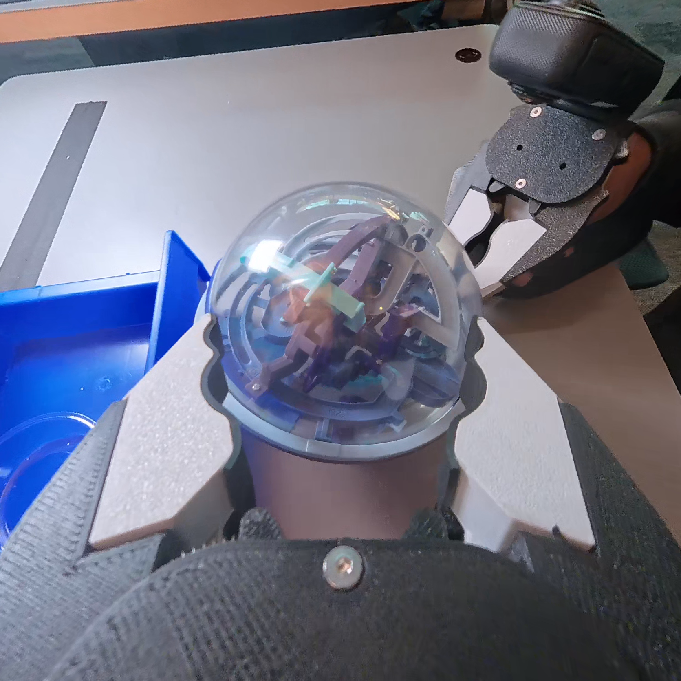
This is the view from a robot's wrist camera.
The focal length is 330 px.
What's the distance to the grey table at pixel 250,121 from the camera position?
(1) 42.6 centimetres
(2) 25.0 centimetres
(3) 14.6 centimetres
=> (1)
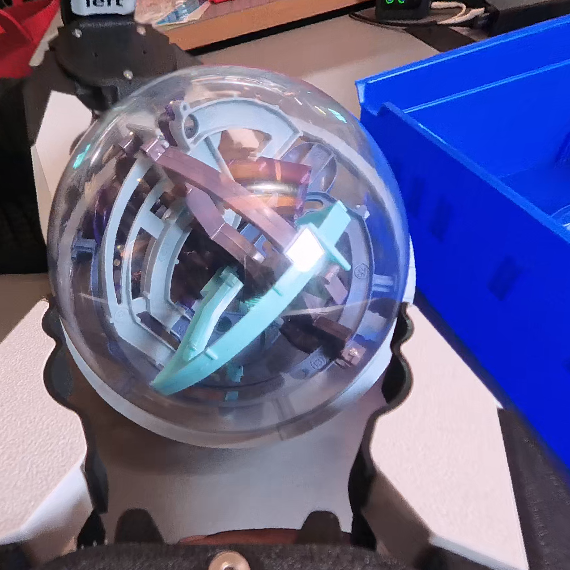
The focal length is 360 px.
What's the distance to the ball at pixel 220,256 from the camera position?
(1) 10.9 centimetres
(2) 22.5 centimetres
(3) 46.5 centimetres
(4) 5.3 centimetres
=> (1)
